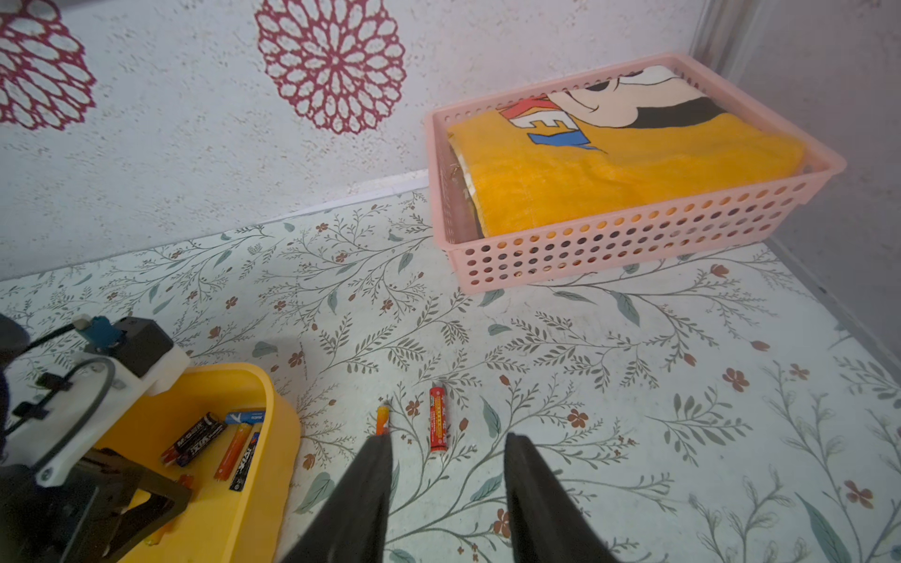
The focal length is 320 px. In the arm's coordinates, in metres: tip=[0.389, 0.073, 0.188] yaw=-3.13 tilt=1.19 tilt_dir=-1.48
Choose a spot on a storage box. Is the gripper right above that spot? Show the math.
Storage box: pixel (736, 216)
Spot straight below the gripper: (497, 522)
Gap right in the image ≈ 0.239 m
Gap up in the image ≈ 0.203 m
Image right, in the arm's axes = (cos(yaw), sin(yaw)) = (cos(-3.13), sin(-3.13)) = (-1.000, -0.012)
Image up, in the arm's axes = (-sin(yaw), cos(yaw)) = (0.012, -1.000)
Move = gap right × image right + gap up × image up = 0.239 × (-1.000, -0.012) + 0.203 × (0.012, -1.000) = (-0.237, -0.206) m
Goal = tip + move = (0.389, 0.073) + (-0.237, -0.206) = (0.152, -0.133) m
Length of the move = √((-0.237)² + (-0.206)²) = 0.314 m
Lined up (within 0.02 m)? 0.314 ≥ 0.02, so no
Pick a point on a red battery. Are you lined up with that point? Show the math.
Red battery: pixel (436, 395)
Spot straight below the gripper: (497, 522)
Gap right in the image ≈ -0.043 m
Gap up in the image ≈ 0.084 m
Image right, in the arm's axes = (cos(yaw), sin(yaw)) = (cos(-3.13), sin(-3.13)) = (-1.000, -0.012)
Image up, in the arm's axes = (-sin(yaw), cos(yaw)) = (0.012, -1.000)
Move = gap right × image right + gap up × image up = -0.043 × (-1.000, -0.012) + 0.084 × (0.012, -1.000) = (0.044, -0.083) m
Goal = tip + move = (0.389, 0.073) + (0.044, -0.083) = (0.433, -0.010) m
Length of the move = √(0.044² + (-0.083)²) = 0.094 m
Lined up (within 0.02 m)? 0.094 ≥ 0.02, so no
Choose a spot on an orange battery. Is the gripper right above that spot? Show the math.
Orange battery: pixel (242, 435)
Spot straight below the gripper: (497, 522)
Gap right in the image ≈ -0.226 m
Gap up in the image ≈ 0.062 m
Image right, in the arm's axes = (cos(yaw), sin(yaw)) = (cos(-3.13), sin(-3.13)) = (-1.000, -0.012)
Image up, in the arm's axes = (-sin(yaw), cos(yaw)) = (0.012, -1.000)
Move = gap right × image right + gap up × image up = -0.226 × (-1.000, -0.012) + 0.062 × (0.012, -1.000) = (0.227, -0.059) m
Goal = tip + move = (0.389, 0.073) + (0.227, -0.059) = (0.616, 0.014) m
Length of the move = √(0.227² + (-0.059)²) = 0.235 m
Lined up (within 0.02 m)? 0.235 ≥ 0.02, so no
